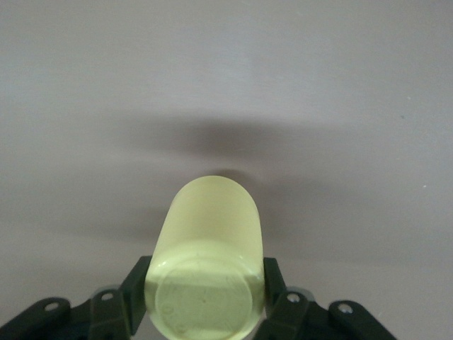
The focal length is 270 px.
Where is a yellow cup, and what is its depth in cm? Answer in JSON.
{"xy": [205, 281], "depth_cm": 12.0}
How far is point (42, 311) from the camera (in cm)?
10.2
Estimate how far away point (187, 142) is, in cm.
24.4
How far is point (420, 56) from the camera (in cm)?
22.5
